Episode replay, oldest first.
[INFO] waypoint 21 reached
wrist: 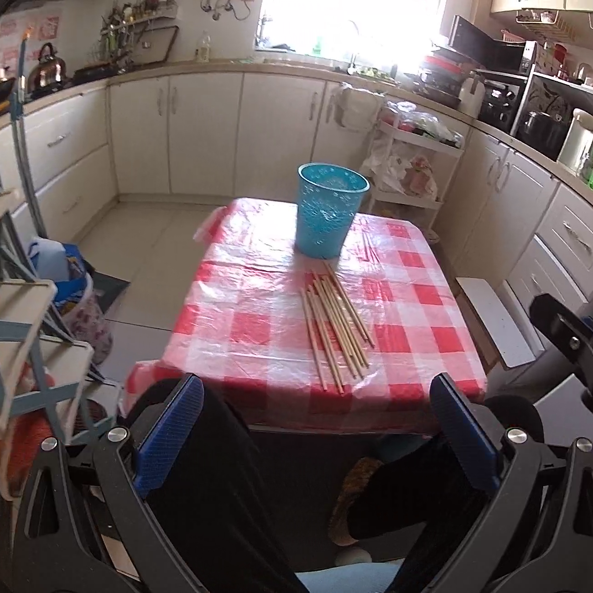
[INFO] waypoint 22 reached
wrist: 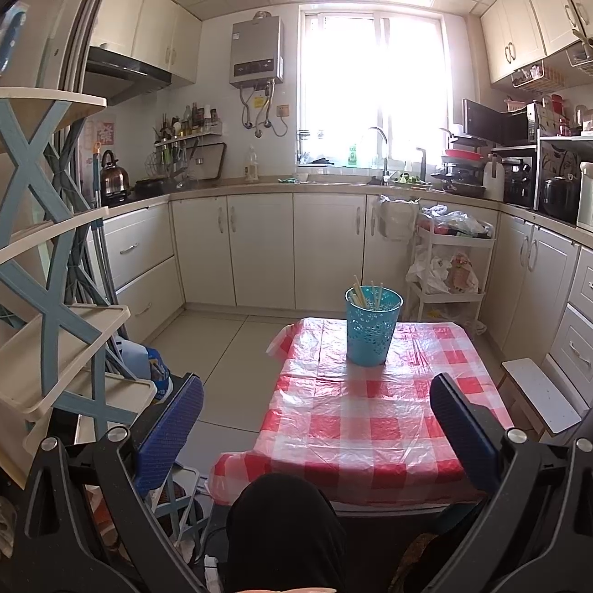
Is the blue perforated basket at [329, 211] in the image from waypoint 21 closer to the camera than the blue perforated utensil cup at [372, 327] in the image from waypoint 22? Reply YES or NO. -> YES.
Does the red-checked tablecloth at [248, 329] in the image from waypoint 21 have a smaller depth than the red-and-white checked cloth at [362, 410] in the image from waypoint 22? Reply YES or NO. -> YES.
